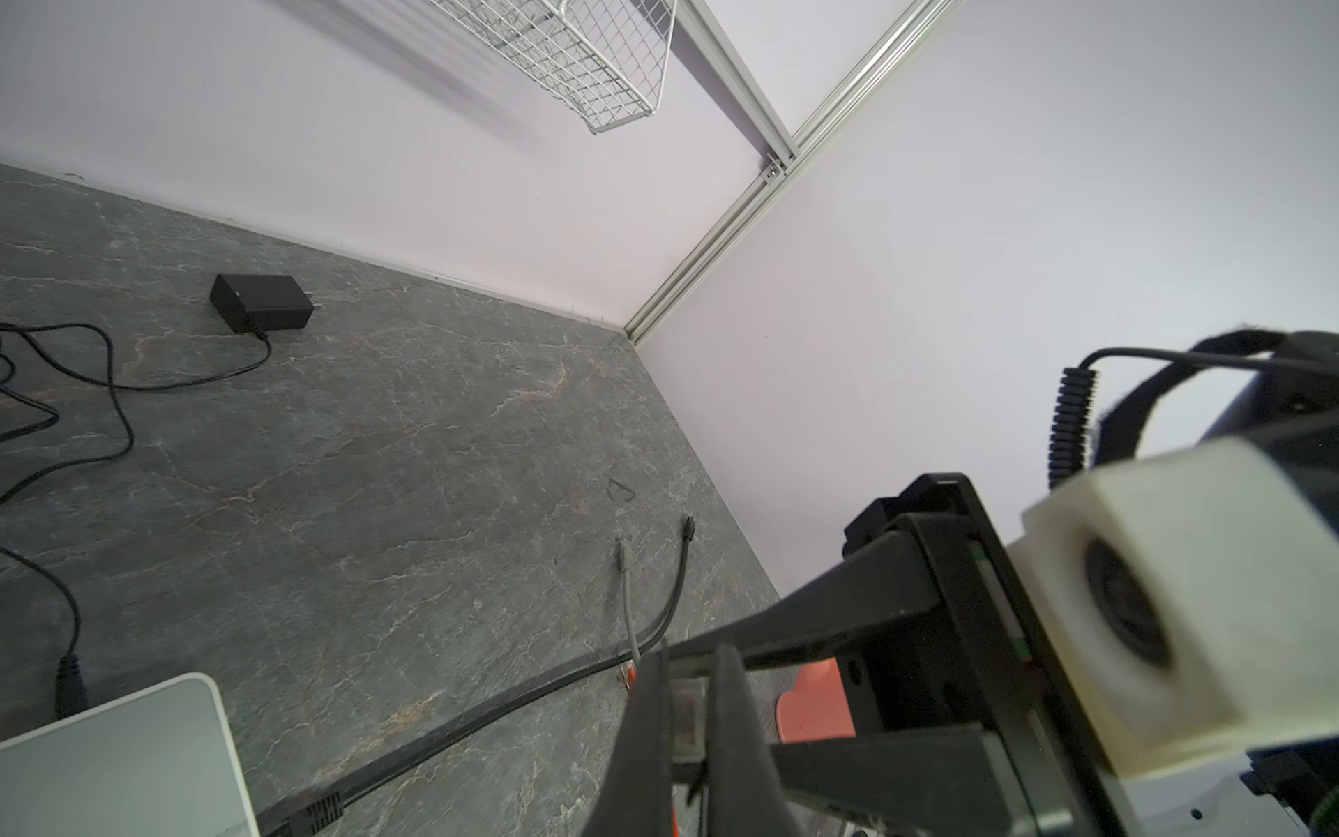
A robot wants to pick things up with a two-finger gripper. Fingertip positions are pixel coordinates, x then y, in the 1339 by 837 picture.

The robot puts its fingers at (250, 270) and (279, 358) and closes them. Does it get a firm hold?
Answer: Yes

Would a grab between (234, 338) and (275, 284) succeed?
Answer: Yes

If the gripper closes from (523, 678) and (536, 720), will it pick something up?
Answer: Yes

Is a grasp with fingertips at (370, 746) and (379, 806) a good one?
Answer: No

